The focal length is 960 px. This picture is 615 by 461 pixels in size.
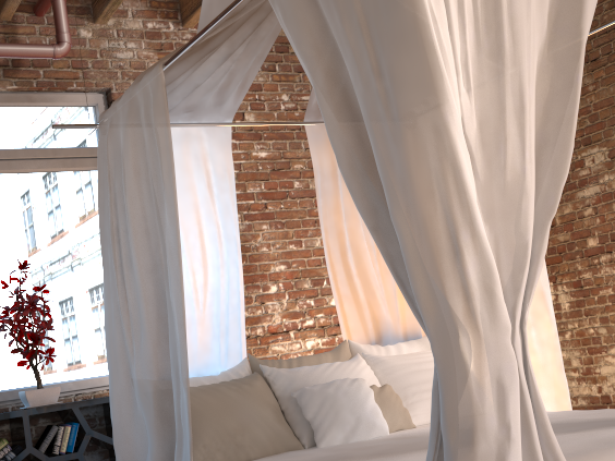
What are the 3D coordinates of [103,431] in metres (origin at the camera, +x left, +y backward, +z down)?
(1.17, -5.44, 1.16)

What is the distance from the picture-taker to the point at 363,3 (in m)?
2.64

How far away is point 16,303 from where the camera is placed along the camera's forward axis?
5066mm

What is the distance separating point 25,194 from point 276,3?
3.03m

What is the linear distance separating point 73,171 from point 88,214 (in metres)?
0.27

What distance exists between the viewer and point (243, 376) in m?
4.48

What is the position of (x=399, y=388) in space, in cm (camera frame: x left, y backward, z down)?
(-45, -465, 77)

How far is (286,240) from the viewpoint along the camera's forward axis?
6314mm

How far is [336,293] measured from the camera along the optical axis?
16.2ft

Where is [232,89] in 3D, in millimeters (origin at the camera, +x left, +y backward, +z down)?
(357, -4584, -661)

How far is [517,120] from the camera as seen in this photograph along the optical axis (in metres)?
2.62

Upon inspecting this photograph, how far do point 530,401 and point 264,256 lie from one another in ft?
12.6

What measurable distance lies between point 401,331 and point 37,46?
2.51 meters

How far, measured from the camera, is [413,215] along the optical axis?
2.52 metres

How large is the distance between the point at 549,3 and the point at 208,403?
7.27 feet

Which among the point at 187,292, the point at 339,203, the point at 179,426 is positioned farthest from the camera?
the point at 339,203

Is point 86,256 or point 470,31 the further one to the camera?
point 86,256

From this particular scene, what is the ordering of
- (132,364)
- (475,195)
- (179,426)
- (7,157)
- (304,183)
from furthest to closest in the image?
(304,183) → (7,157) → (132,364) → (179,426) → (475,195)

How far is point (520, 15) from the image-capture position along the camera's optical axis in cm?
268

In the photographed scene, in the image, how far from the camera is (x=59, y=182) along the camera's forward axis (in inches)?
224

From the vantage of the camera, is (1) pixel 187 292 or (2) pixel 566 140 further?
(1) pixel 187 292

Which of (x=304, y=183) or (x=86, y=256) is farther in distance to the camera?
(x=304, y=183)

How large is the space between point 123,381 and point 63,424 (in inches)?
44.3
